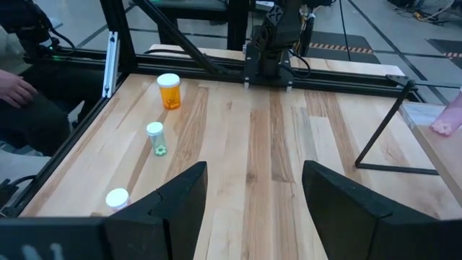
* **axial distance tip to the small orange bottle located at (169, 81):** 38.9 centimeters
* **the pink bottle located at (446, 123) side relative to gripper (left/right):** Right
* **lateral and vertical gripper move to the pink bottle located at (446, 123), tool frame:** Right: 23.9 centimeters and down: 3.3 centimeters
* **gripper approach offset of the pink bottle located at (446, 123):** 16.3 centimeters
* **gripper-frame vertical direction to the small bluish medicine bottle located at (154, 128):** Down
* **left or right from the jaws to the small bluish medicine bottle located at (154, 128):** Left
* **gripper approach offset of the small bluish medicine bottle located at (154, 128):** 26.6 centimeters
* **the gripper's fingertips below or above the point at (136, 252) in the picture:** Above
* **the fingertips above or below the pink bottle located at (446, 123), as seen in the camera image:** Below
